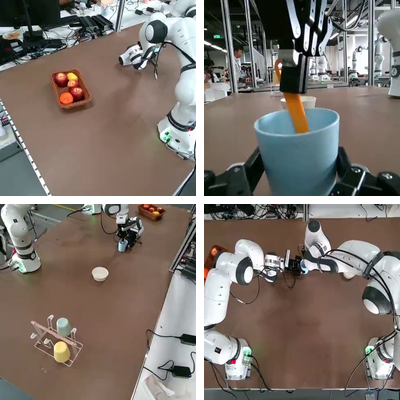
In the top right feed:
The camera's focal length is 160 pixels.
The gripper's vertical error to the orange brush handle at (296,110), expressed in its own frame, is four centimetres up.
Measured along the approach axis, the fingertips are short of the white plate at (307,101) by thirty-three centimetres.
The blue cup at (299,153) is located six centimetres from the end effector's fingertips.
